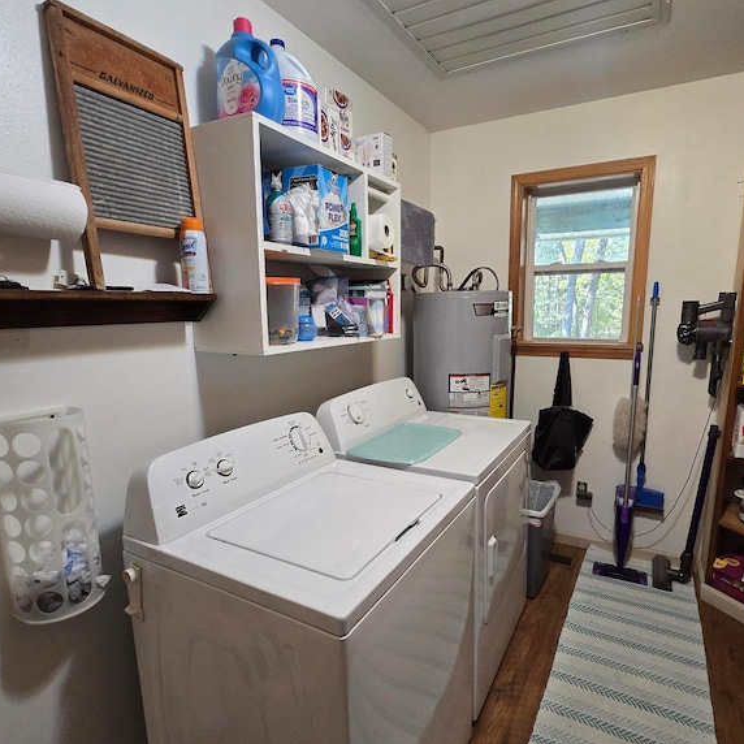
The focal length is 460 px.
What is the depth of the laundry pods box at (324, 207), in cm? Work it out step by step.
Endpoints: (316, 164), (316, 248)
Actual size: about 26.4 cm
Apparent size = 248 - 164 = 84 px
Depth = focal length * actual size / apparent size = 460 * 26.4 / 84 = 144.6 cm
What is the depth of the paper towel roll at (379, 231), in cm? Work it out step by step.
Endpoints: (380, 213), (380, 254)
Actual size: about 15.4 cm
Apparent size = 254 - 213 = 41 px
Depth = focal length * actual size / apparent size = 460 * 15.4 / 41 = 172.8 cm
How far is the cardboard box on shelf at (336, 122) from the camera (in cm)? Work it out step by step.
Endpoints: (337, 89), (338, 153)
Actual size: about 21.9 cm
Apparent size = sqrt((338 - 337)^2 + (153 - 89)^2) = 64 px
Depth = focal length * actual size / apparent size = 460 * 21.9 / 64 = 157.4 cm
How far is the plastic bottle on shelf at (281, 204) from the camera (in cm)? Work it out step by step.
Endpoints: (279, 173), (278, 243)
Actual size: about 20.5 cm
Apparent size = sqrt((279 - 278)^2 + (243 - 173)^2) = 70 px
Depth = focal length * actual size / apparent size = 460 * 20.5 / 70 = 134.7 cm
